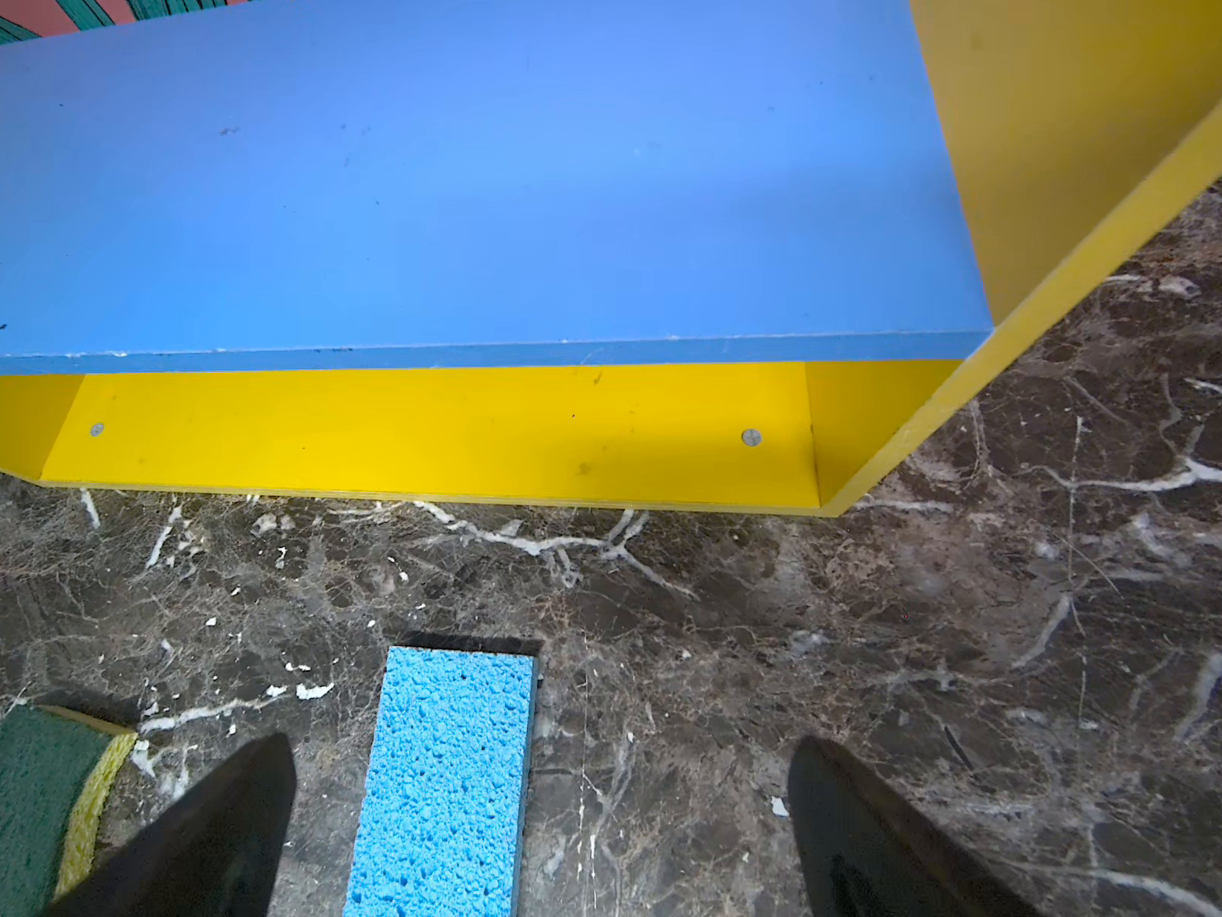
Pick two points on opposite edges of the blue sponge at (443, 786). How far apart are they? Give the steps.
Physical size ~ 7.5 cm
Edge pixels: (367, 780), (523, 794)
Size in the image = sqrt((523 - 367)**2 + (794 - 780)**2) = 157 px
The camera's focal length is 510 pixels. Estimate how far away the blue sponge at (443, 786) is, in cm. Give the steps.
Distance = focal length * physical size / size in the image = 510 * 7.5 / 157 = 24.4 cm
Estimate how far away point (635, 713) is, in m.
0.25
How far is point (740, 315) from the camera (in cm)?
14.7
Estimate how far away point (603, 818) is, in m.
0.23
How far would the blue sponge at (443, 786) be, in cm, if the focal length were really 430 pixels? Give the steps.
Distance = focal length * physical size / size in the image = 430 * 7.5 / 157 = 20.5 cm
